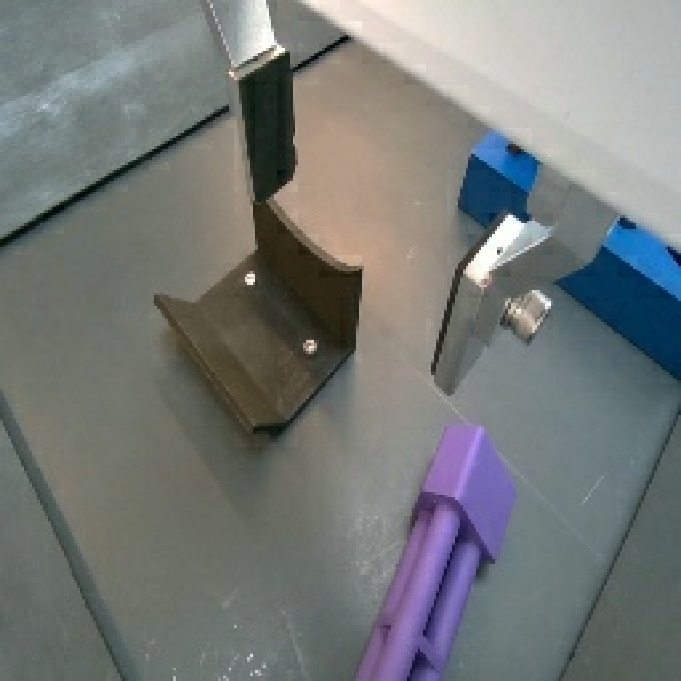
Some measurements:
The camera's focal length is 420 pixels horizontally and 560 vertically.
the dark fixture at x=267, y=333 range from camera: 341 millimeters
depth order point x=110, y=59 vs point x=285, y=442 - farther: Point x=110, y=59
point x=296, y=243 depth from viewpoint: 322 millimeters
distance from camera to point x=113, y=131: 427 millimeters
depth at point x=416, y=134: 484 millimeters
